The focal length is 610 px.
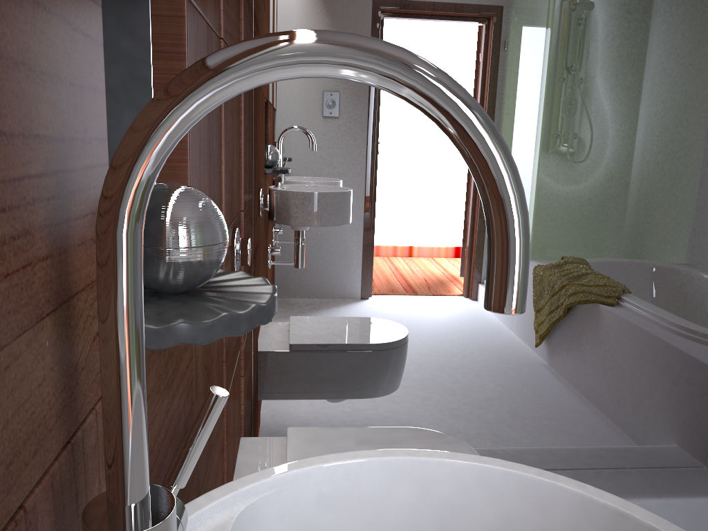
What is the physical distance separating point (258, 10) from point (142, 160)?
4.76 feet

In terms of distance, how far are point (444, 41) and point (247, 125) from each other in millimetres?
578

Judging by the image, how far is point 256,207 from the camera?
1.66m

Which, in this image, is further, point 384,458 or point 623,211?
point 623,211

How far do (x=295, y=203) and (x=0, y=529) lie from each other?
4.70 feet

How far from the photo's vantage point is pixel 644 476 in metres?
1.91

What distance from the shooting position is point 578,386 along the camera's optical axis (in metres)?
1.86

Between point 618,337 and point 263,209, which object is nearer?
point 263,209

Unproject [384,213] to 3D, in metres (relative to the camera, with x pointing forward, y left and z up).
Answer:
(1.69, -0.08, 0.14)

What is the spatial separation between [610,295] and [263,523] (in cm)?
158

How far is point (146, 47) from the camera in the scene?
0.69m

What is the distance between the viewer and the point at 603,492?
464mm

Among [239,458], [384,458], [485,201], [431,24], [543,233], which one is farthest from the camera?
[543,233]

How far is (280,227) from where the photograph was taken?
1.67 m

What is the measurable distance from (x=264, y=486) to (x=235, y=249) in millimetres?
752

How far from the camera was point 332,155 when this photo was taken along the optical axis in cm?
165

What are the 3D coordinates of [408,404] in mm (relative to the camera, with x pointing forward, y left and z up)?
(1819, -163, -411)

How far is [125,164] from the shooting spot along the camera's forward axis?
9.6 inches

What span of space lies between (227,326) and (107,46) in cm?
38

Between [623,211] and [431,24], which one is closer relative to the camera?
[431,24]

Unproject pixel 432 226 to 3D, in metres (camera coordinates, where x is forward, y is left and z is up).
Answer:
(1.71, -0.22, 0.11)

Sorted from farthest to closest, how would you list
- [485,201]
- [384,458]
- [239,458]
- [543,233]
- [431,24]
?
1. [543,233]
2. [431,24]
3. [239,458]
4. [384,458]
5. [485,201]

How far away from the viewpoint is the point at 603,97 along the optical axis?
5.52 ft
